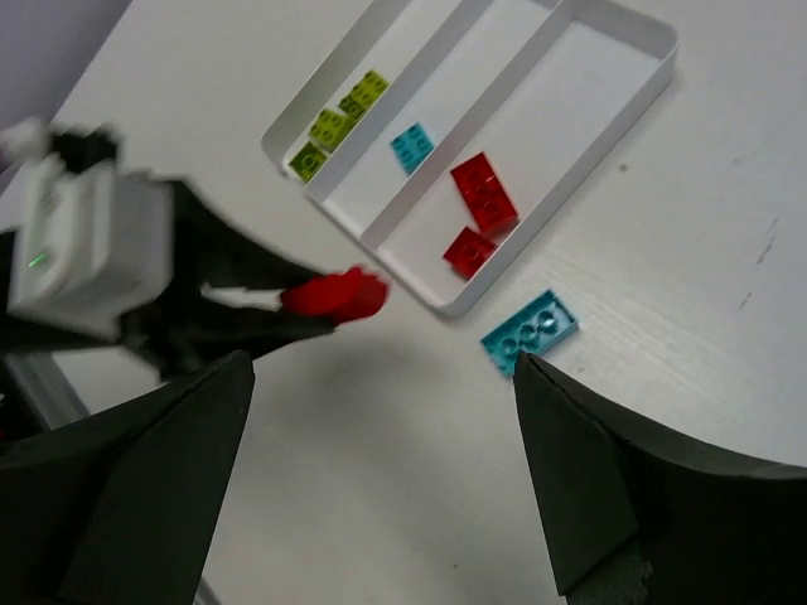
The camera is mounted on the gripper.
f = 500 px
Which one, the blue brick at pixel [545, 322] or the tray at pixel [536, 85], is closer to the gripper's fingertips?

blue brick

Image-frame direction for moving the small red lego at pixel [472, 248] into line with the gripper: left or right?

left

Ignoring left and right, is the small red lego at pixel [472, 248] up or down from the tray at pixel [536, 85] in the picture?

down

